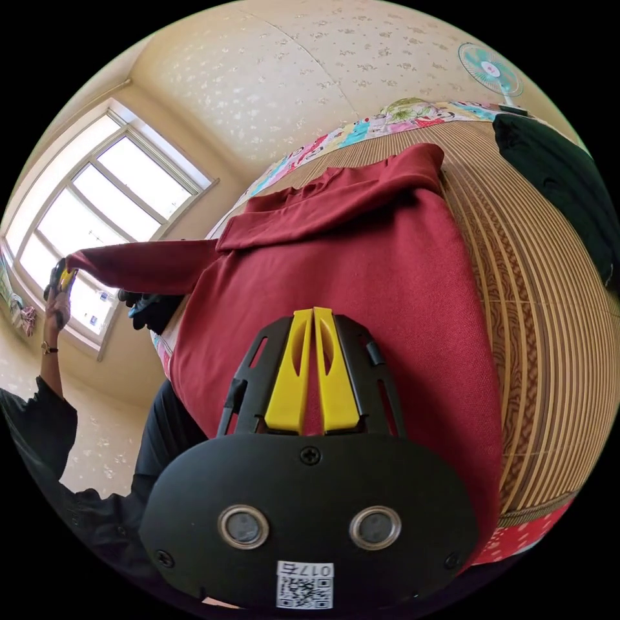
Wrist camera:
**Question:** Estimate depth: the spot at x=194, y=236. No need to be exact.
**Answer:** From the viewpoint of this photo, the spot at x=194, y=236 is 1116 millimetres away.

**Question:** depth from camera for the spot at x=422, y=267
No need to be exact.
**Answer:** Seen from the camera, the spot at x=422, y=267 lies at a depth of 103 millimetres.

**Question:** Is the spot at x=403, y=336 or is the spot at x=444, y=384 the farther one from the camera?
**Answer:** In this photo, of the spot at x=403, y=336 and the spot at x=444, y=384, the more distant one is the spot at x=403, y=336.

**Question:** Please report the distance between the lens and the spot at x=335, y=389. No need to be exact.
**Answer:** The estimated depth of the spot at x=335, y=389 from the camera is 72 millimetres.

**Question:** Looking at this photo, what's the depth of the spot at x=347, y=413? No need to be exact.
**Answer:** The depth of the spot at x=347, y=413 is 63 millimetres.

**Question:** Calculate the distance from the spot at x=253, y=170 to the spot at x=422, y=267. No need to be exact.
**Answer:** The spot at x=422, y=267 lies at a distance from the spot at x=253, y=170 of about 1713 millimetres.

